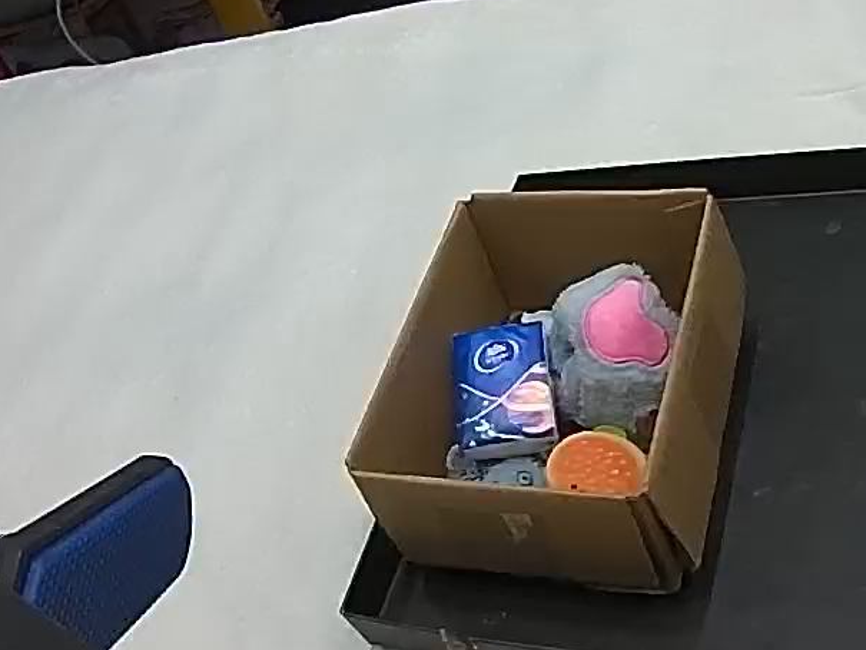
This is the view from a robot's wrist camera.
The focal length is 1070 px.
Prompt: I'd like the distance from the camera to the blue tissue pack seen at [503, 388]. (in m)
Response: Around 0.51 m.

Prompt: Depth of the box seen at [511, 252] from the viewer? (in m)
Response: Around 0.58 m.

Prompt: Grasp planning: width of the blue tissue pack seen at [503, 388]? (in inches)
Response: Around 2 in.

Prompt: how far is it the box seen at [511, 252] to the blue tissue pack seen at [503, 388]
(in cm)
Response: Around 9 cm.

